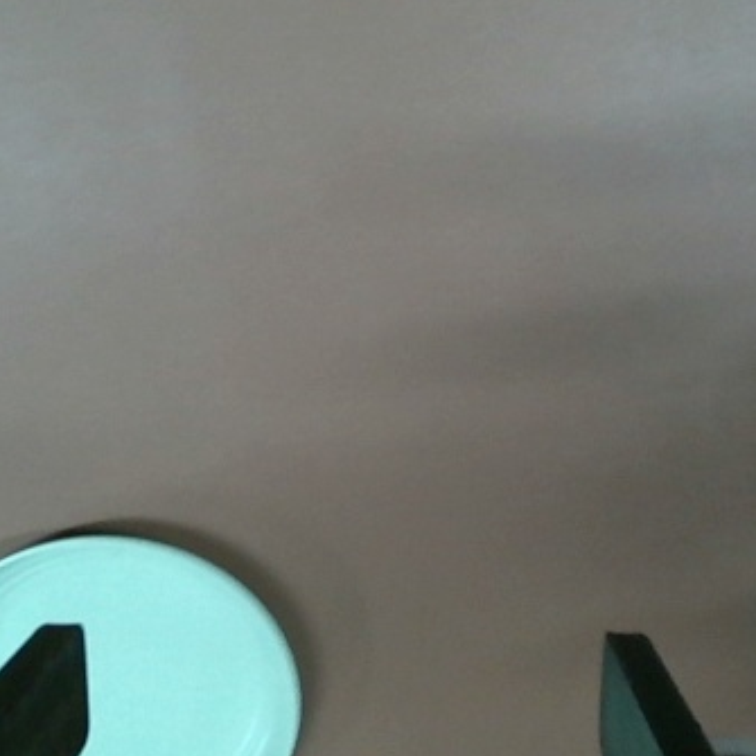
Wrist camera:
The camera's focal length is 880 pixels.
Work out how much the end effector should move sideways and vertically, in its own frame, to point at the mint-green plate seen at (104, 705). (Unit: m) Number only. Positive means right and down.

-0.15, 0.15

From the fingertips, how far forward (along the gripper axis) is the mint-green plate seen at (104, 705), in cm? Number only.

29

